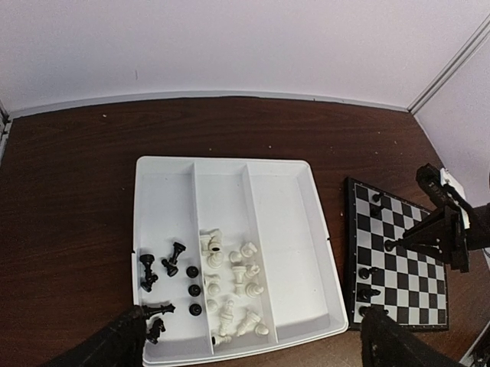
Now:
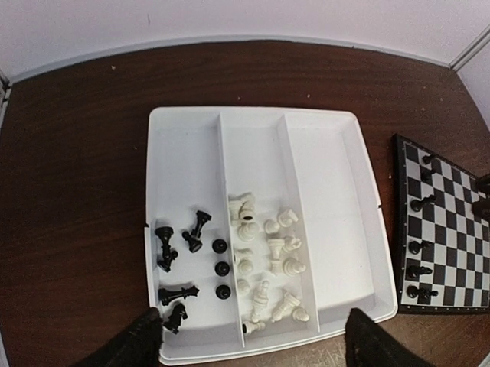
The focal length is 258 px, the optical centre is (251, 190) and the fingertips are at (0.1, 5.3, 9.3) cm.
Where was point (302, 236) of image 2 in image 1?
[260, 264]
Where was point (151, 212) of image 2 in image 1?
[137, 242]
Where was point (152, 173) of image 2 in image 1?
[139, 210]
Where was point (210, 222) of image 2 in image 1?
[184, 251]
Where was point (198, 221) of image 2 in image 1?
[175, 251]
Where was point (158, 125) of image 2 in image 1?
[143, 171]
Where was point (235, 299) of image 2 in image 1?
[205, 315]
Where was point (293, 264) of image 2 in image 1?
[253, 287]
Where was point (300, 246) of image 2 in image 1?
[259, 272]
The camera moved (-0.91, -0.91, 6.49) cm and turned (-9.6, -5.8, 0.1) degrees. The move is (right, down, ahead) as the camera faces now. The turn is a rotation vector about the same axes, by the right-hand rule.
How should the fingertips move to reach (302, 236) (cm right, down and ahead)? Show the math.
Same point in image 1: (260, 264)
Lens distortion: too large to triangulate
Depth ≈ 27.2 cm
Right of the camera = (x - centre x) · depth / focal length = (302 - 251) · 27.2 / 258 = 5.4 cm
Down from the camera = (y - centre y) · depth / focal length = (236 - 190) · 27.2 / 258 = 4.8 cm
Offset = (right, down, depth) - fingertips = (5.4, 4.8, 27.2) - (0.1, 5.3, 9.3) = (5.3, -0.5, 17.9) cm
Between the fingers? no
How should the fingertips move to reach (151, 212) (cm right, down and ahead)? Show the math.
Same point in image 1: (137, 242)
Lens distortion: too large to triangulate
Depth ≈ 24.1 cm
Right of the camera ≈ -9.9 cm
Down from the camera ≈ 2.1 cm
Offset = (right, down, depth) - fingertips = (-9.9, 2.1, 24.1) - (0.1, 5.3, 9.3) = (-10.0, -3.2, 14.8) cm
Between the fingers? no
